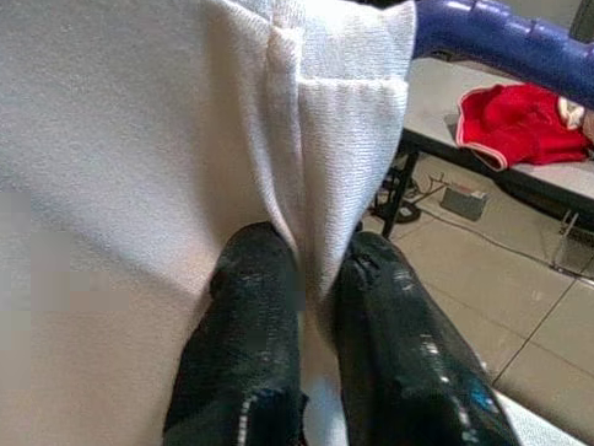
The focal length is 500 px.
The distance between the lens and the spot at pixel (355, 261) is 8.1 cm.
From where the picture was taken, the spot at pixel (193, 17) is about 8.0 cm away.
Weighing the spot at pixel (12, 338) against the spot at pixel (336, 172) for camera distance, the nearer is the spot at pixel (336, 172).
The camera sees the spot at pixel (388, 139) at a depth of 7.9 cm.
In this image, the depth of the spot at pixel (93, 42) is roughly 8.6 cm.
